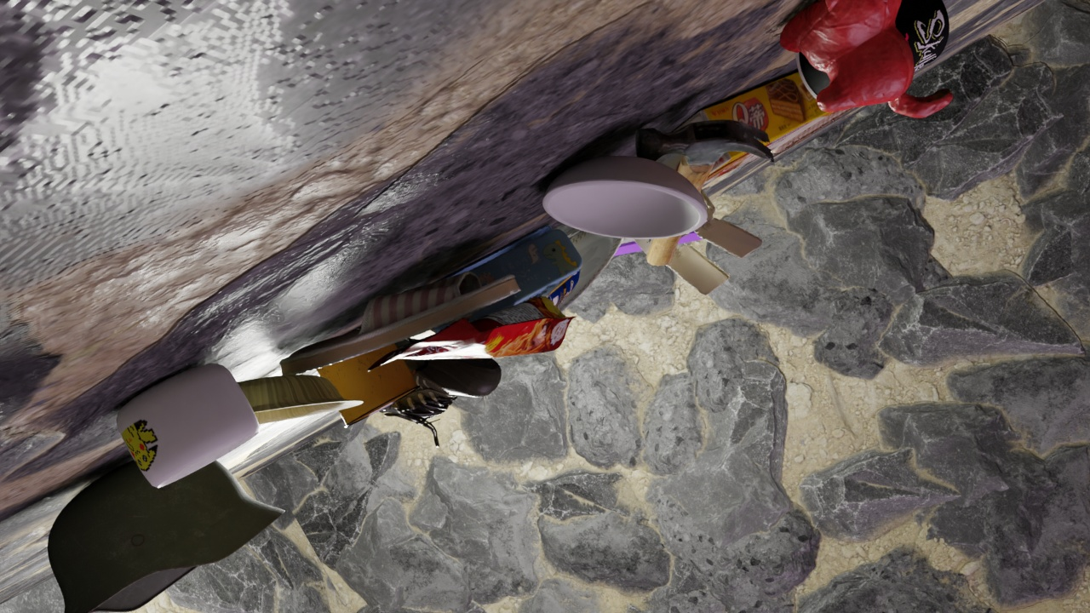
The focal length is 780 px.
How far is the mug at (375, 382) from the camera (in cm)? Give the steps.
Opposite edges: (340, 411), (414, 371)
True size across the line of sight ~ 10.2 cm
Size in the image = sqrt((414 - 340)**2 + (411 - 371)**2) = 84 px
Depth = focal length * true size / size in the image = 780 * 10.2 / 84 = 94.7 cm
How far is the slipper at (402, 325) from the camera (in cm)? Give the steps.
Opposite edges: (281, 362), (515, 278)
True size across the line of sight ~ 25.7 cm
Size in the image = sqrt((515 - 281)**2 + (362 - 278)**2) = 249 px
Depth = focal length * true size / size in the image = 780 * 25.7 / 249 = 80.5 cm
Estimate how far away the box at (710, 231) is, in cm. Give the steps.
Opposite edges: (711, 201), (649, 264)
True size across the line of sight ~ 11.9 cm
Size in the image = sqrt((711 - 649)**2 + (264 - 201)**2) = 88 px
Depth = focal length * true size / size in the image = 780 * 11.9 / 88 = 105.5 cm
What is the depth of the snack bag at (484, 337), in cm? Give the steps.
Opposite edges: (375, 362), (563, 338)
True size across the line of sight ~ 20.0 cm
Size in the image = sqrt((563 - 375)**2 + (362 - 338)**2) = 190 px
Depth = focal length * true size / size in the image = 780 * 20.0 / 190 = 82.1 cm
